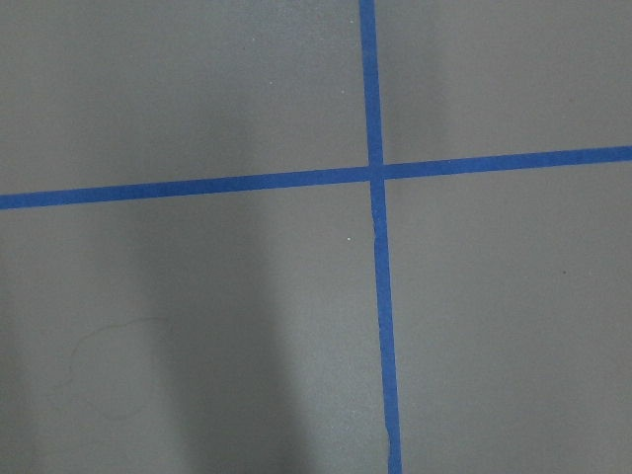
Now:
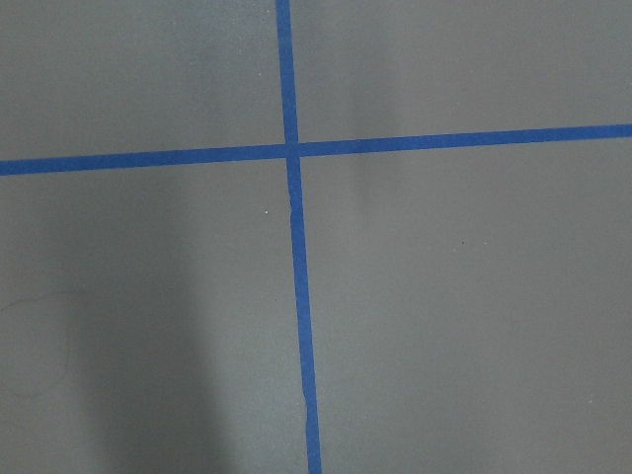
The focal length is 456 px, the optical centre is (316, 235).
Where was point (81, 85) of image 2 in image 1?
[160, 110]
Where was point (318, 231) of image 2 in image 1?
[403, 257]
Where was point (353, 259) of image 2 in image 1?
[440, 286]
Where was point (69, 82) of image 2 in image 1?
[149, 107]
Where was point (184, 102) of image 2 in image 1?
[264, 124]
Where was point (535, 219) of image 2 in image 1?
out of view
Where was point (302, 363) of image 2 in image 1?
[385, 392]
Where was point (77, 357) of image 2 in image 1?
[162, 381]
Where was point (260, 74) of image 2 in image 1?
[343, 92]
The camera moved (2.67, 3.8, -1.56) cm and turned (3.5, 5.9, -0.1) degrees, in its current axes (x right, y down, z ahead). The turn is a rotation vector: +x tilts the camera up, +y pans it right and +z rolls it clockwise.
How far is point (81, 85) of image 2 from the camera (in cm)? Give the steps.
In image 1: (160, 110)
Lens distortion: small
With the camera's turn undone = (160, 110) rotated by (-3.5, -5.9, 0.1) degrees = (108, 135)
Shift in y = 135 - 85 = 50 px
Pixels from centre = 135 - 235 = -100 px
Depth = (focal length * move down - pixels from centre * move ahead) / shift = (456 * 3.8 - (-100) * (-1.56)) / 50 = (1732.8 - 156) / 50 = 1576.8 / 50 = 31.5 cm
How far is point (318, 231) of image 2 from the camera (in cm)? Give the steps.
In image 1: (403, 257)
Lens distortion: small
With the camera's turn undone = (403, 257) rotated by (-3.5, -5.9, 0.1) degrees = (355, 285)
Shift in y = 285 - 231 = 54 px
Pixels from centre = 285 - 235 = 50 px
Depth = (focal length * move down - pixels from centre * move ahead) / shift = (456 * 3.8 - 50 * (-1.56)) / 54 = (1732.8 - (-78)) / 54 = 1810.8 / 54 = 33.5 cm
